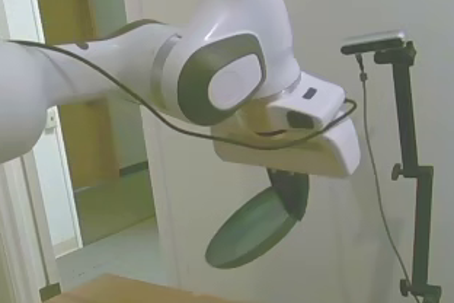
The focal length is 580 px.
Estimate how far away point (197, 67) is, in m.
0.56
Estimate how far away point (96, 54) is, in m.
0.62
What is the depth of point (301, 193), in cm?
76.5
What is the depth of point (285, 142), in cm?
70.3
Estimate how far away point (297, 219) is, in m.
0.80
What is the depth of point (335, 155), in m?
0.66
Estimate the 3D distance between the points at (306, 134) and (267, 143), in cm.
7.3
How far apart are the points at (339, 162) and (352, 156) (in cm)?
1.8
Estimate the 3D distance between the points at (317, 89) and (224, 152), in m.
0.17
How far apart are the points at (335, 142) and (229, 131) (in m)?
0.16
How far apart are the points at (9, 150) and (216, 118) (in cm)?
21.7
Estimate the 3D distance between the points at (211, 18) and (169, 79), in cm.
7.5
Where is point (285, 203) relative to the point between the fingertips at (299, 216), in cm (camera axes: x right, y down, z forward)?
-2.2, -1.8, -2.0
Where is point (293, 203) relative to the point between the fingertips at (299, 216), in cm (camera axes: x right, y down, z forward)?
-1.3, -1.8, -2.9
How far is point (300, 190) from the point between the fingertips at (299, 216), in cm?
6.2
